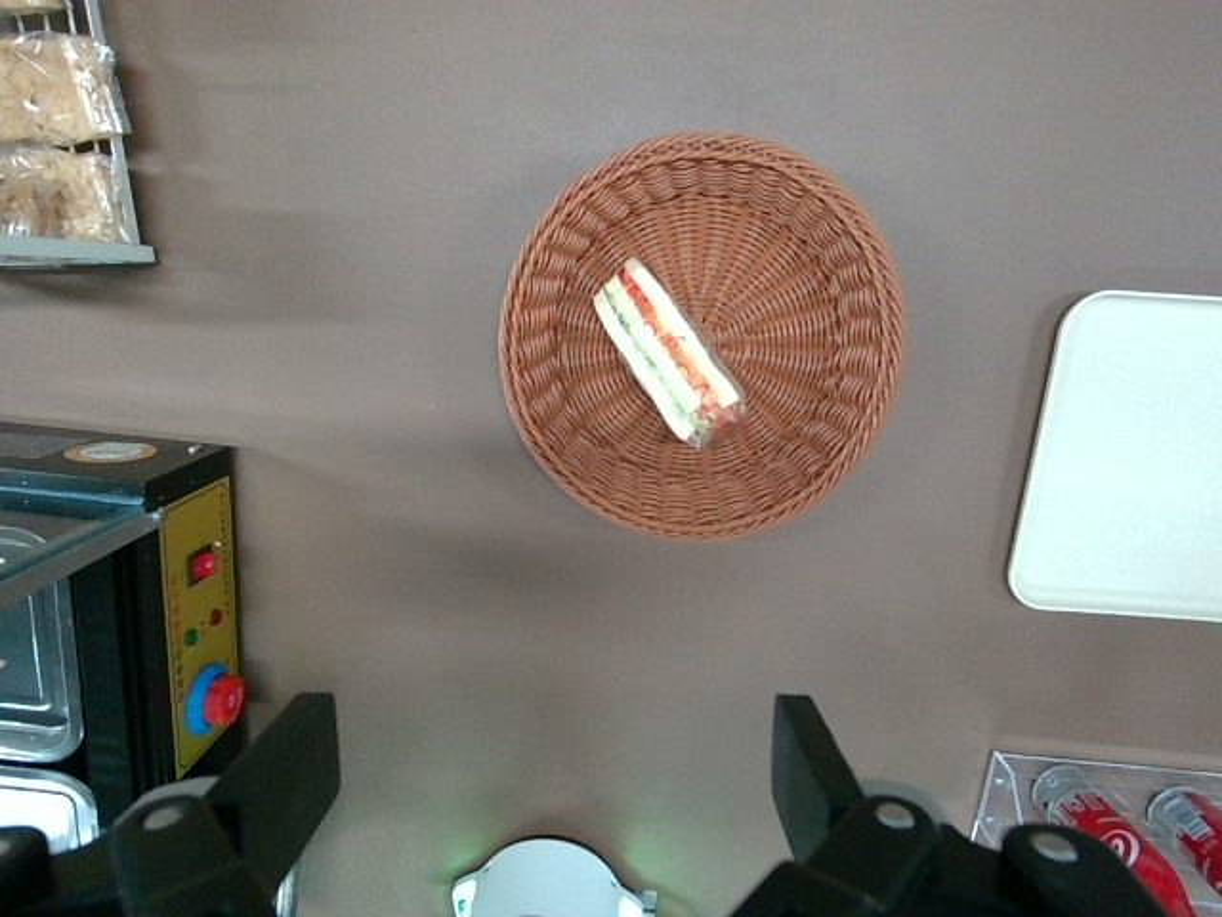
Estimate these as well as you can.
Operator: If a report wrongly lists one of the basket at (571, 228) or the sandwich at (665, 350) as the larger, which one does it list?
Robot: the sandwich
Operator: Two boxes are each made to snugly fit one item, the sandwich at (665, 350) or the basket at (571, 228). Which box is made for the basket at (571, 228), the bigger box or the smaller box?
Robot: the bigger box
